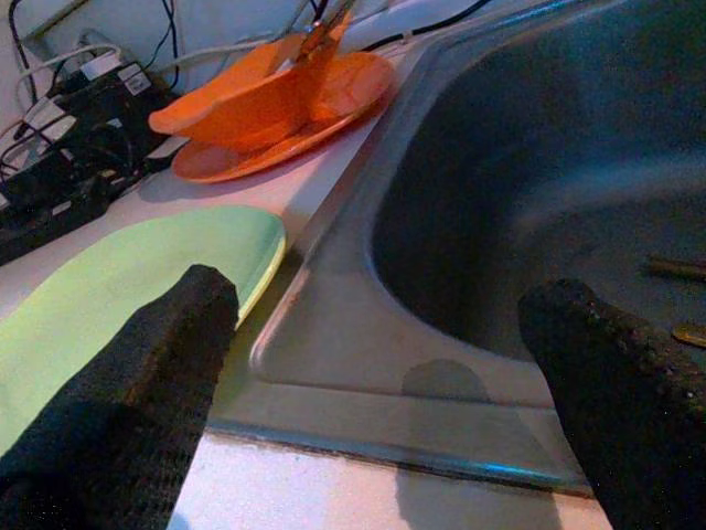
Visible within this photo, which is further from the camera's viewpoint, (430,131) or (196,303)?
(430,131)

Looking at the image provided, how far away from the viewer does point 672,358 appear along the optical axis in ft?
0.212

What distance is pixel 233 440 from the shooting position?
151 mm

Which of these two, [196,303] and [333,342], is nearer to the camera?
[196,303]

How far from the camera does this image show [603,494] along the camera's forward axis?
7.5cm

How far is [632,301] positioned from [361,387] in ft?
0.860

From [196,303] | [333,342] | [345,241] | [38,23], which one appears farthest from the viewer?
[38,23]

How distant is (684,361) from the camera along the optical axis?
64 mm

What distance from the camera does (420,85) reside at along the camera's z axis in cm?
35.8

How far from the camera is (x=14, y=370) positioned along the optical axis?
0.261 m

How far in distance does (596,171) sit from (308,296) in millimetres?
328

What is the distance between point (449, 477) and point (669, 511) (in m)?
0.057

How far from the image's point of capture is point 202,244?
27.8cm

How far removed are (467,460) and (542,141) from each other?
1.146ft

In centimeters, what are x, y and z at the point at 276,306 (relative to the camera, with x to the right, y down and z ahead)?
(-3.3, 2.2, 19.7)

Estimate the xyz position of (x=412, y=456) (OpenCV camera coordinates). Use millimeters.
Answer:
(16, 53, 116)

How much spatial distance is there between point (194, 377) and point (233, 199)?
0.278 meters

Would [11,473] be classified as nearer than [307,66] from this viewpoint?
Yes

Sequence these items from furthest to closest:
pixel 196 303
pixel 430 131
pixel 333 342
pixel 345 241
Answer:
pixel 430 131, pixel 345 241, pixel 333 342, pixel 196 303

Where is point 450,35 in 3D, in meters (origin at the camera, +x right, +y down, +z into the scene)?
(0.097, -0.214, 0.423)

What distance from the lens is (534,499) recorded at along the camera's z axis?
0.099 m

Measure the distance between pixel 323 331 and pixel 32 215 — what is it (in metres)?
0.464

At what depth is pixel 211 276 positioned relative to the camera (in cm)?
9.6
